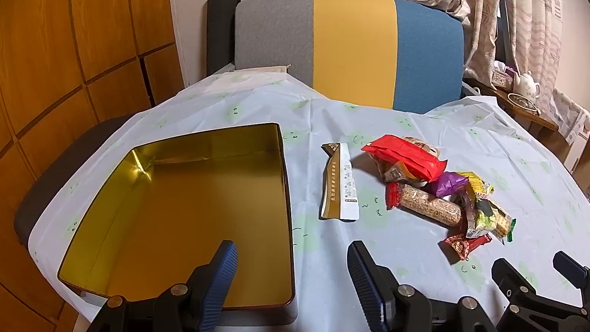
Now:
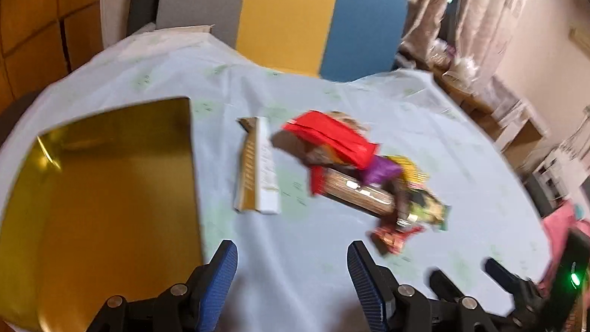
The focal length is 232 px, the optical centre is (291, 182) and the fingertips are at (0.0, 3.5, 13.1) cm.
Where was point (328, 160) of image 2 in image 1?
[402, 177]
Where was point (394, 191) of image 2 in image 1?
[463, 203]
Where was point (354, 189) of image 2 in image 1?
[426, 202]
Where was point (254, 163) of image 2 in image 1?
[337, 180]
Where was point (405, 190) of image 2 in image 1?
[472, 201]
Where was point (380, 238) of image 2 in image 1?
[452, 246]
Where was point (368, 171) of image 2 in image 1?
[438, 185]
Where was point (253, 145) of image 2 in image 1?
[336, 165]
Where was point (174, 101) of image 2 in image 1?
[265, 126]
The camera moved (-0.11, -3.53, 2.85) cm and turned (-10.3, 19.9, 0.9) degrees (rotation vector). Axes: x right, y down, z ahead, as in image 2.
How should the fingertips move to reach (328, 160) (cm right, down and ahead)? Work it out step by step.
Match in image 1: (402, 177)
Lens distortion: small
Without the rotation = (402, 177) rotated by (10.3, -19.9, -0.9) degrees = (315, 136)
Shift in y = 136 - 160 = -24 px
Pixels from centre = 136 - 182 = -46 px
Depth = (focal length · move down - pixels from centre · move ahead) / shift = (232 · (-3.53) - (-46) · 2.85) / (-24) = (-818.96 - (-131.1)) / (-24) = -687.86 / (-24) = 28.7 cm
Right of the camera = (x - centre x) · depth / focal length = (328 - 291) · 28.7 / 232 = 4.6 cm
Down from the camera = (y - centre y) · depth / focal length = (160 - 182) · 28.7 / 232 = -2.7 cm
Offset = (right, down, depth) - fingertips = (4.6, -2.7, 28.7) - (0.0, 3.5, 13.1) = (4.6, -6.2, 15.6) cm
Would closing now pinch that exact spot? no
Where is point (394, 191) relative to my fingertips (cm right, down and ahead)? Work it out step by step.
Match in image 1: (463, 203)
Lens distortion: too large to triangulate
Depth ≈ 27.4 cm
Right of the camera ≈ 13.1 cm
Down from the camera ≈ 1.2 cm
Offset = (right, down, depth) - fingertips = (13.1, 1.2, 27.4) - (0.0, 3.5, 13.1) = (13.1, -2.3, 14.3) cm
Would closing now pinch that exact spot? no
